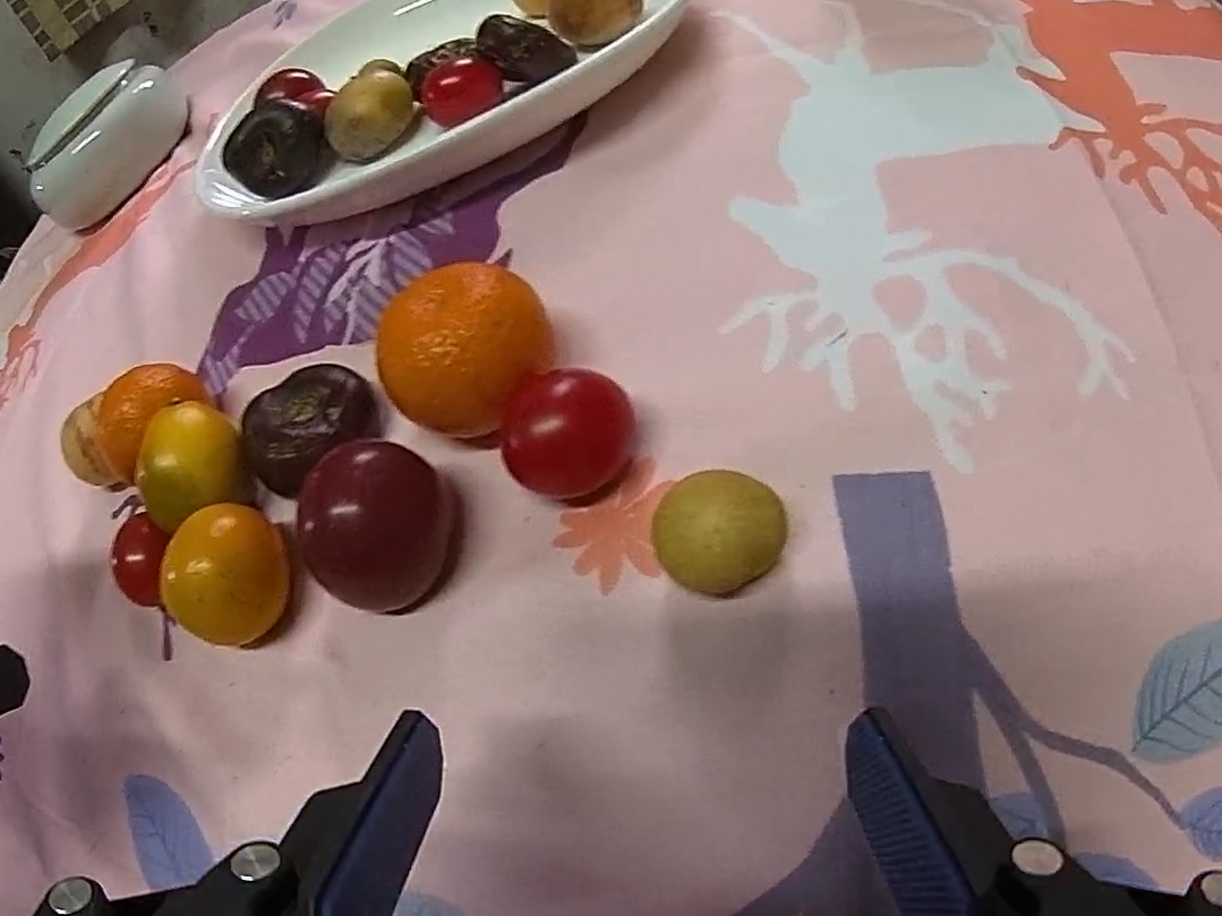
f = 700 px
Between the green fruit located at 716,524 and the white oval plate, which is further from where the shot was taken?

white oval plate

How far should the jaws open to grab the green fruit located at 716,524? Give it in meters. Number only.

0.027

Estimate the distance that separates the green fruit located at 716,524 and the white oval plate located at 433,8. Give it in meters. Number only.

0.376

